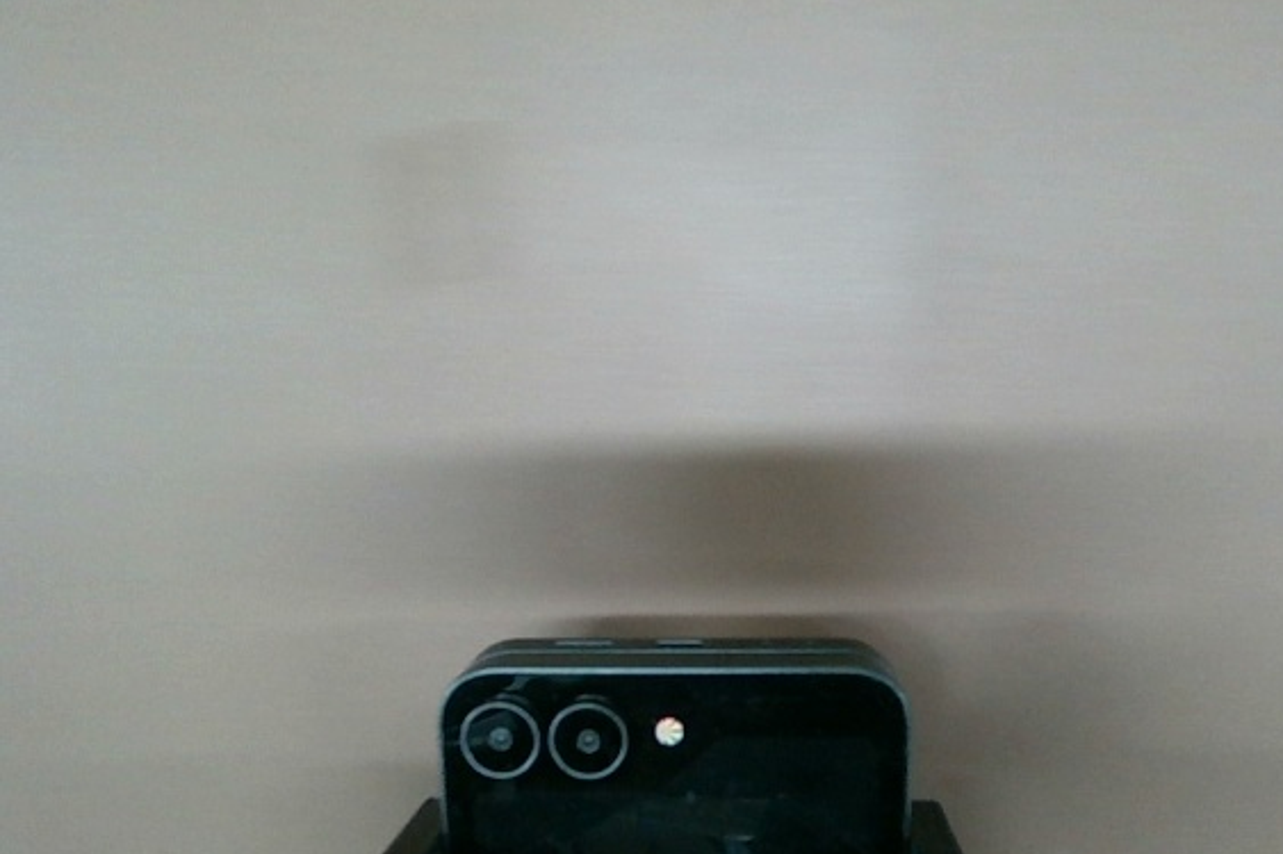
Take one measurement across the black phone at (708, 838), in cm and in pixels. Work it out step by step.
Actual span ≈ 6.9 cm
Edge pixels: (447, 838), (905, 838)
Span in pixels = 905 - 447 = 458 px
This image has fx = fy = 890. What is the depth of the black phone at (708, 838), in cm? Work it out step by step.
Depth = focal length * actual span / span in pixels = 890 * 6.9 / 458 = 13.4 cm
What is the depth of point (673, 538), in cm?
17.8
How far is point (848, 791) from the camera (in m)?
0.131
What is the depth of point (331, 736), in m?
0.188
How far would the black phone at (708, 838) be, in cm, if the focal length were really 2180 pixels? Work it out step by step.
Depth = focal length * actual span / span in pixels = 2180 * 6.9 / 458 = 32.8 cm
